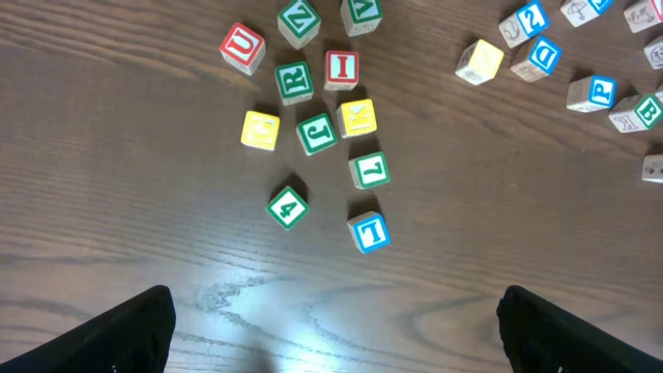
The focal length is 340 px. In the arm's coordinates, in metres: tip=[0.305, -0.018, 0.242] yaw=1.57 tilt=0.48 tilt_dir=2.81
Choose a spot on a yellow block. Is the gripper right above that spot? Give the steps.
Yellow block: at (261, 123)
Going straight down, the gripper lands at: (293, 221)
Error right in the image ≈ -0.030 m
Error up in the image ≈ 0.089 m
Image right, in the arm's axes = (cos(yaw), sin(yaw)) = (cos(1.57), sin(1.57)) = (0.001, 1.000)
Image up, in the arm's axes = (-sin(yaw), cos(yaw)) = (-1.000, 0.001)
Move = error right · image right + error up · image up = -0.030 · (0.001, 1.000) + 0.089 · (-1.000, 0.001) = (-0.089, -0.030) m
Goal = tip + move = (0.305, -0.018) + (-0.089, -0.030) = (0.216, -0.048) m
Distance to move = √((-0.089)² + (-0.030)²) = 0.094 m
Lined up (within 0.02 m)? 0.094 ≥ 0.02, so no
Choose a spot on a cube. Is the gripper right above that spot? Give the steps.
Cube: at (482, 57)
Going straight down, the gripper lands at: (293, 221)
Error right in the image ≈ 0.185 m
Error up in the image ≈ 0.162 m
Image right, in the arm's axes = (cos(yaw), sin(yaw)) = (cos(1.57), sin(1.57)) = (0.001, 1.000)
Image up, in the arm's axes = (-sin(yaw), cos(yaw)) = (-1.000, 0.001)
Move = error right · image right + error up · image up = 0.185 · (0.001, 1.000) + 0.162 · (-1.000, 0.001) = (-0.162, 0.185) m
Goal = tip + move = (0.305, -0.018) + (-0.162, 0.185) = (0.143, 0.167) m
Distance to move = √((-0.162)² + 0.185²) = 0.246 m
Lined up (within 0.02 m)? 0.246 ≥ 0.02, so no
